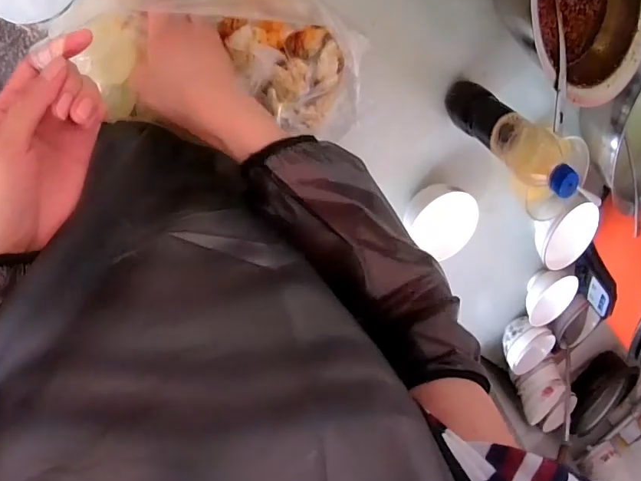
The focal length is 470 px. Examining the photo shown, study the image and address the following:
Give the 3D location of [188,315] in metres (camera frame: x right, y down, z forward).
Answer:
(-0.063, 0.037, 0.222)

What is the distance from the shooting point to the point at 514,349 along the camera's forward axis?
927 millimetres

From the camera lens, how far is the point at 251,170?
12.98 inches

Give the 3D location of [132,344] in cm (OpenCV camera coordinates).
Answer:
(-8.1, 4.8, 19.5)

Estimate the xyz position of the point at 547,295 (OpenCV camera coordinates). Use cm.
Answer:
(45.9, 11.9, 85.6)

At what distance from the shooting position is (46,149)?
243 mm

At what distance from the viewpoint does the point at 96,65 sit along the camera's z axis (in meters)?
0.34

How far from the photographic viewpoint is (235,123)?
0.33 metres

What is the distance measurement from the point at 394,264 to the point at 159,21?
0.854 ft

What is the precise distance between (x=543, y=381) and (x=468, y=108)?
2.211 feet

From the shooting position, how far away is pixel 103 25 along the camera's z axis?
323 mm

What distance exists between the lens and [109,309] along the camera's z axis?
8.35 inches

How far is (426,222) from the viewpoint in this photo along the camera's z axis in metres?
0.64

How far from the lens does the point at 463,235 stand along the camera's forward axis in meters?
0.67
